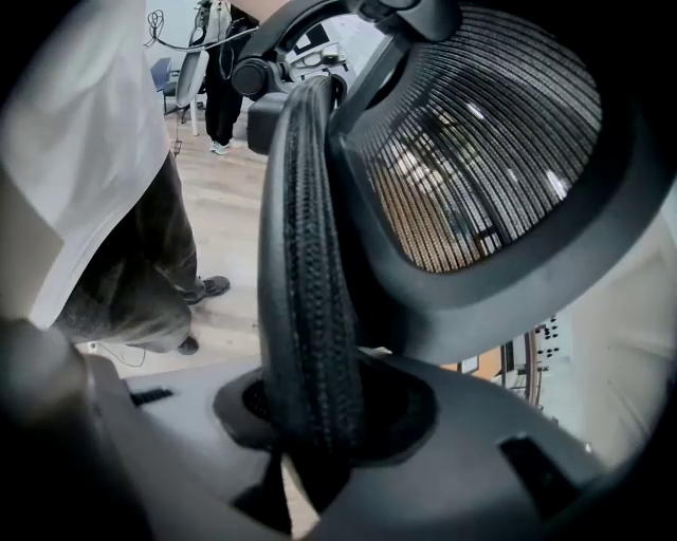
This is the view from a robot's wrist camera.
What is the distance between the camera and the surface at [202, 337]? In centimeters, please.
72.6 cm.
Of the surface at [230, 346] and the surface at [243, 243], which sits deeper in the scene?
The surface at [243, 243] is the more distant one.
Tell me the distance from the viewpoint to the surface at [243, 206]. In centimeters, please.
Approximately 114.7 cm.
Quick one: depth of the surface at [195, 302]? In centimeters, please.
That's 74.0 cm.
